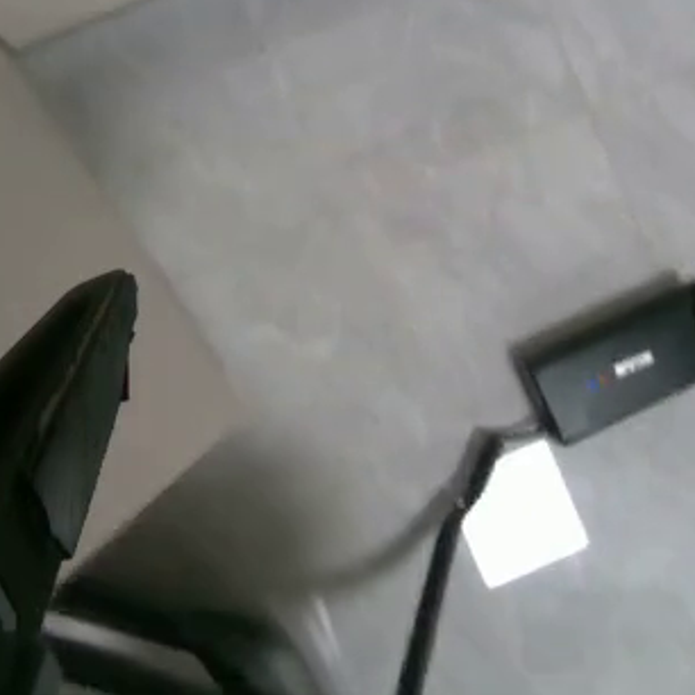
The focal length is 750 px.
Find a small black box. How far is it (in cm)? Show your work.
Pixel: (603, 369)
Edges: (603, 319), (641, 407)
Apparent size = √((641 − 603)² + (407 − 319)²) = 96 px
True size ≈ 9.7 cm
Distance = focal length × true size ÷ apparent size = 750 × 9.7 ÷ 96 = 75.8 cm
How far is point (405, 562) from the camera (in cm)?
80.4
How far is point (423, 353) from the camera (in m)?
0.79
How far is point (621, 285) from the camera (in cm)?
79.2
